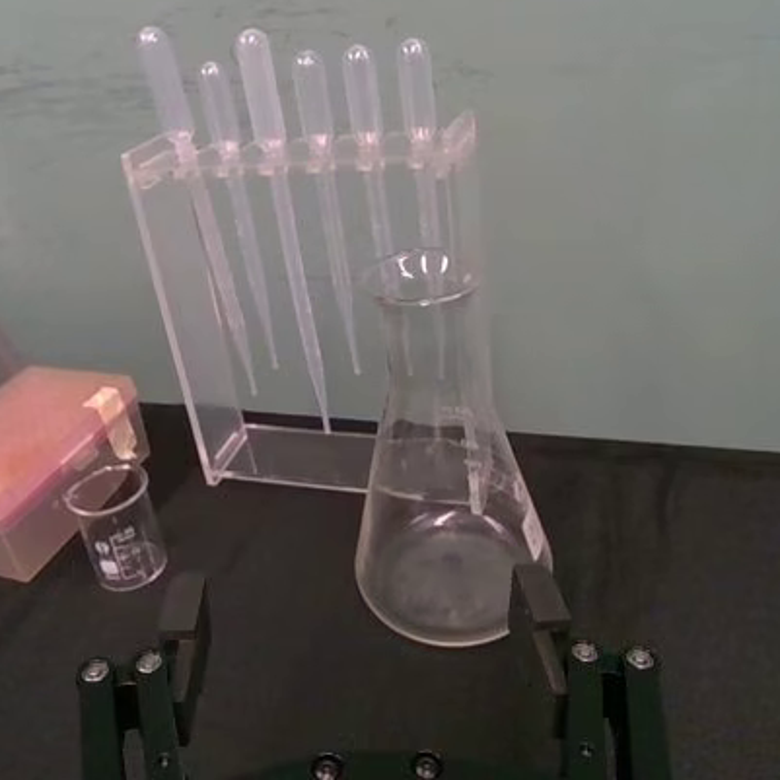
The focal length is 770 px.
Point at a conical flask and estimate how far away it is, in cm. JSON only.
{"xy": [452, 522], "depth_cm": 35.5}
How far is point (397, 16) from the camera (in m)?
0.603
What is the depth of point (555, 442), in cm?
42.0
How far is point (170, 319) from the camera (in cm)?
38.8
